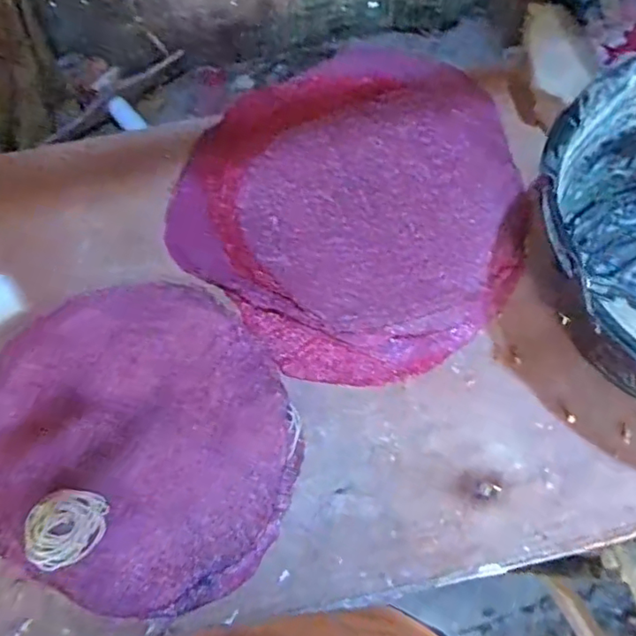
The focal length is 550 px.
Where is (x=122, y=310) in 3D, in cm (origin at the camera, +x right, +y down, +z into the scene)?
(-23.6, -0.9, 66.8)

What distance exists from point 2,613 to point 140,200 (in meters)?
0.491

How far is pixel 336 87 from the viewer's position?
813 millimetres

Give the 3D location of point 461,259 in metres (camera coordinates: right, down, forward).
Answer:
(0.176, -0.072, 0.680)

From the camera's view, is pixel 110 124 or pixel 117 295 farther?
pixel 110 124

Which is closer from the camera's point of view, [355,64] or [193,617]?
[193,617]

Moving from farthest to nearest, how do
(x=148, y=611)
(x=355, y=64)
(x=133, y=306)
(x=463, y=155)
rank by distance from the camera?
(x=355, y=64)
(x=463, y=155)
(x=133, y=306)
(x=148, y=611)

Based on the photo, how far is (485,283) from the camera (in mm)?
664

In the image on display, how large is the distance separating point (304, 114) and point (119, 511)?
566 millimetres

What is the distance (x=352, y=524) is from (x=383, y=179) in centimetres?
42.8

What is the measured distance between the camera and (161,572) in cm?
54.9

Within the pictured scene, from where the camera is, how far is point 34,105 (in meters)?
0.842

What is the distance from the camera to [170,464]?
0.593 m

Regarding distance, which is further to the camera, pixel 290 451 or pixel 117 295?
pixel 117 295

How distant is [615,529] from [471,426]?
0.170 metres

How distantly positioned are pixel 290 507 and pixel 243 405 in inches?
4.74

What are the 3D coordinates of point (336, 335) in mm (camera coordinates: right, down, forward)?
(22, 20, 646)

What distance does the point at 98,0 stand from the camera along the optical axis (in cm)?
82.0

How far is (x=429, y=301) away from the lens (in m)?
0.658

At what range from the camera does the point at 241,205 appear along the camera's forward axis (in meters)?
0.715

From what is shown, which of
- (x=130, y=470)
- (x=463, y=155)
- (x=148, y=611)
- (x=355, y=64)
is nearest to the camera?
(x=148, y=611)

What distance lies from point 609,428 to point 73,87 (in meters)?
0.876

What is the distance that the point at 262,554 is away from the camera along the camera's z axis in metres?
0.559
